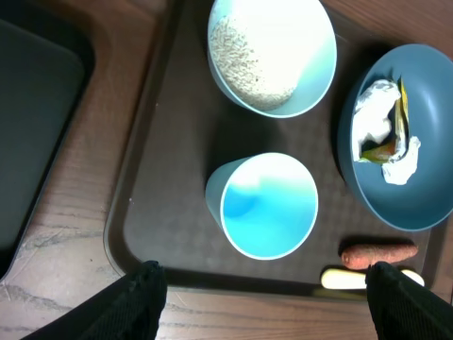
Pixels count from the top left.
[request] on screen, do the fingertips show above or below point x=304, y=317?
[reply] Above
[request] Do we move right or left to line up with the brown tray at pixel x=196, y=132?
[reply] Left
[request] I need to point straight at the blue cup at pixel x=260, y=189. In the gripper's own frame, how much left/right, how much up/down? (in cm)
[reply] 0.3 cm left, 7.4 cm down
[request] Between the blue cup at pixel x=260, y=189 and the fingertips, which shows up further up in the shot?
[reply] The blue cup at pixel x=260, y=189
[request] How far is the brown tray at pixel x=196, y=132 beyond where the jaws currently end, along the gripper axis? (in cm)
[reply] 19.2 cm
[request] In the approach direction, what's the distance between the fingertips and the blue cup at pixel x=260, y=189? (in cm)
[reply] 18.6 cm
